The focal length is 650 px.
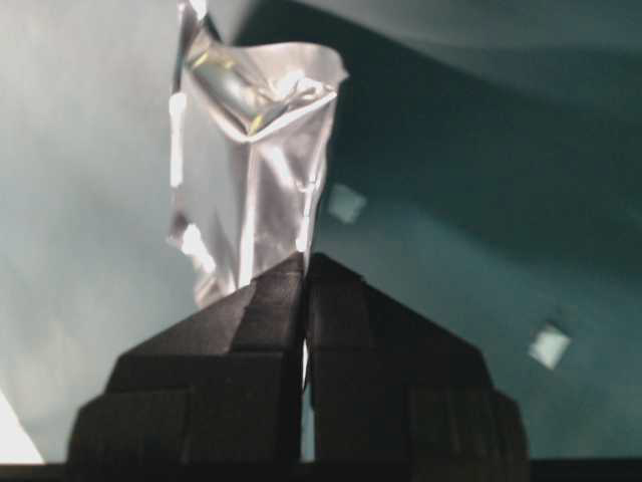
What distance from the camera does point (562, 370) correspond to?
0.623 ft

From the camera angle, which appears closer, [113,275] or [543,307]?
[543,307]

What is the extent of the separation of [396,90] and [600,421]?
117 mm

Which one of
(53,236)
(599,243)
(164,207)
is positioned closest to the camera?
(599,243)

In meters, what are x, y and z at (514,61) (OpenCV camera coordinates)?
(0.056, -0.054, 0.185)

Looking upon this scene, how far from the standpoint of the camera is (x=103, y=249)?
1.120 feet

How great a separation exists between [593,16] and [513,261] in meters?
0.070

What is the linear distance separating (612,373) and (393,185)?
0.288ft

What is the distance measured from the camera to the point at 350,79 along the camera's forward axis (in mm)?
223

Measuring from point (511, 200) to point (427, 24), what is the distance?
0.197 ft

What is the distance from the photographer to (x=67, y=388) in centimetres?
38.7

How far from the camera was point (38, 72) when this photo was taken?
36.1 cm

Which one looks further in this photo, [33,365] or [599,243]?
[33,365]

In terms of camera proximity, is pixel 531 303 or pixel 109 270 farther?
pixel 109 270

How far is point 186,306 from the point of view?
0.301 meters

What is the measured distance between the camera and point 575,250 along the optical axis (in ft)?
0.600

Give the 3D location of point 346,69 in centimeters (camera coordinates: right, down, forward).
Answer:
(1.0, -6.2, 22.3)

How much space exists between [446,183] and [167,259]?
153 mm

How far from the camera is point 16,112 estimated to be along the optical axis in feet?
1.258

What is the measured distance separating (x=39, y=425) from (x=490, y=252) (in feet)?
1.110

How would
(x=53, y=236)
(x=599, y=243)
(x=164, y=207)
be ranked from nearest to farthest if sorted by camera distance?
(x=599, y=243) < (x=164, y=207) < (x=53, y=236)

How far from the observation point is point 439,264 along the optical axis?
0.694ft

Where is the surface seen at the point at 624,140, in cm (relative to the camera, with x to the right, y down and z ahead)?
(8.0, -2.9, 17.0)
